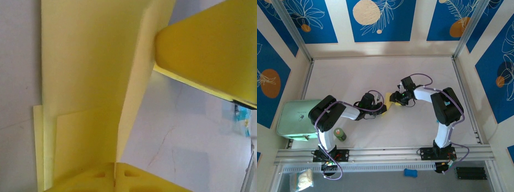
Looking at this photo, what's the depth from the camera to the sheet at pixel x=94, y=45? around 9.7cm
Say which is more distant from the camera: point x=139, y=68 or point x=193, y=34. point x=139, y=68
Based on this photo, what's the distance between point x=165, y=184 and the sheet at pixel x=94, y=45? around 6.4cm
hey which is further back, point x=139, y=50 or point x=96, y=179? point x=139, y=50
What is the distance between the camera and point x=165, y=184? around 7.2cm
